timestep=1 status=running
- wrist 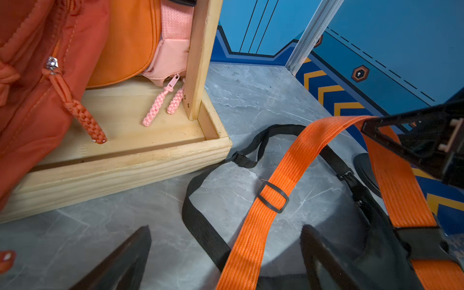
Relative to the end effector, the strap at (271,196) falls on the right.
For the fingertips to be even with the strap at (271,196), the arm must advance 13 cm.
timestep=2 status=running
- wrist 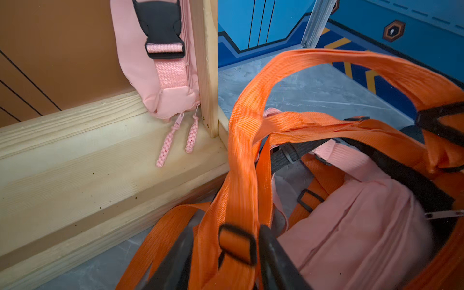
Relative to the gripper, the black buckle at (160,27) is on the left.
